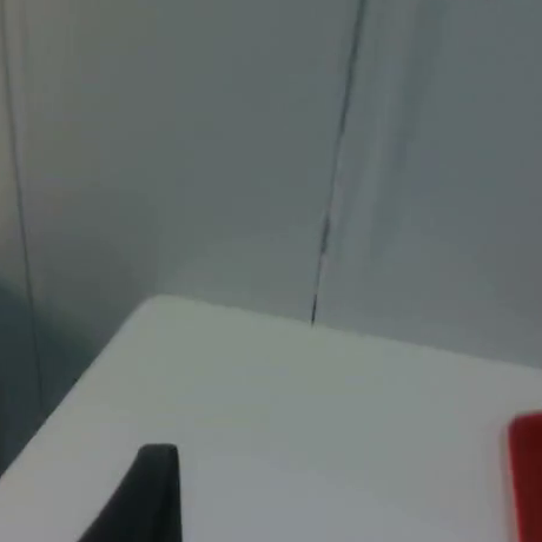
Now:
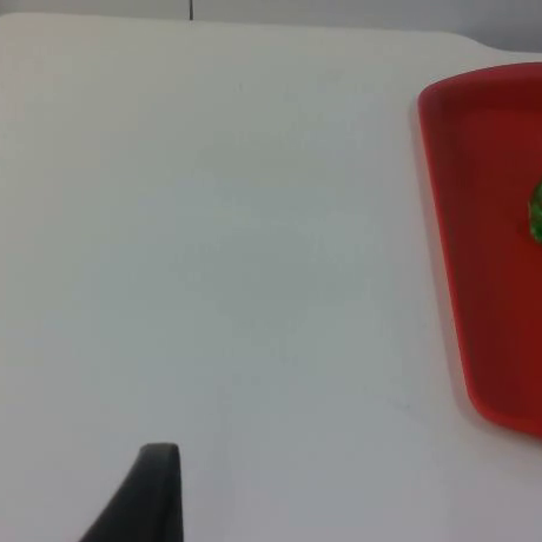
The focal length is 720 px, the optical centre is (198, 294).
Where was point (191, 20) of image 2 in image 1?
[312, 322]
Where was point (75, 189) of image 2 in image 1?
[196, 452]
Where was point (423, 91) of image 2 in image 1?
[513, 418]
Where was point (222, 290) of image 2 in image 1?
out of view
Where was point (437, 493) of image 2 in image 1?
out of view
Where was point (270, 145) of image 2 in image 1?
[369, 443]
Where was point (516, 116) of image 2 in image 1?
out of view
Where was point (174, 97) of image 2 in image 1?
[290, 385]
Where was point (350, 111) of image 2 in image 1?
[444, 424]
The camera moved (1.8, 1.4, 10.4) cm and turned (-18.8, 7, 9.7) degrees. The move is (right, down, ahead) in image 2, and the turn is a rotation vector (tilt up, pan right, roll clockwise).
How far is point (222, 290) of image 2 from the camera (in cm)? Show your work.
In image 1: out of view, so can't triangulate
Depth by eye: about 51.0 cm
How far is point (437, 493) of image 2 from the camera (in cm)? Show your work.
In image 1: out of view, so can't triangulate
Depth by eye: about 41.1 cm
